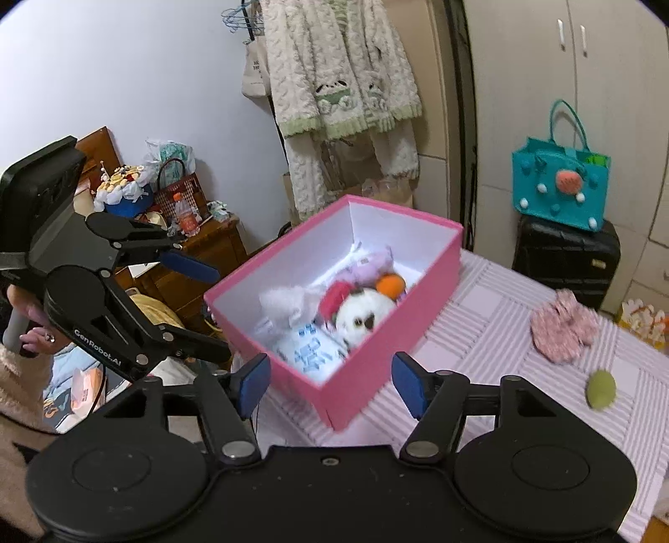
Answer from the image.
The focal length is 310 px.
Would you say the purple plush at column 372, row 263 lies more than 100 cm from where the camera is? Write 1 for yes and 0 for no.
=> 0
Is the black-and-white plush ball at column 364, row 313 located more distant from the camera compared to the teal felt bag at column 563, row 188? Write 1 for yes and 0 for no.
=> 0
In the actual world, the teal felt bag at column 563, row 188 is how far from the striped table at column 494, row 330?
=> It's about 58.3 cm.
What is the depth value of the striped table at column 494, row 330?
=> About 37.9 cm from the camera.
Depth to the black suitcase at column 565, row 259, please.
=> Approximately 72.9 cm.
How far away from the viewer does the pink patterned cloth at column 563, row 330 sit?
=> 31.2 cm from the camera.
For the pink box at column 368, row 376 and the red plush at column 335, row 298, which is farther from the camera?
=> The red plush lies farther out.
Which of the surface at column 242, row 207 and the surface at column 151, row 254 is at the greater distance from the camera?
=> The surface at column 242, row 207 lies farther out.
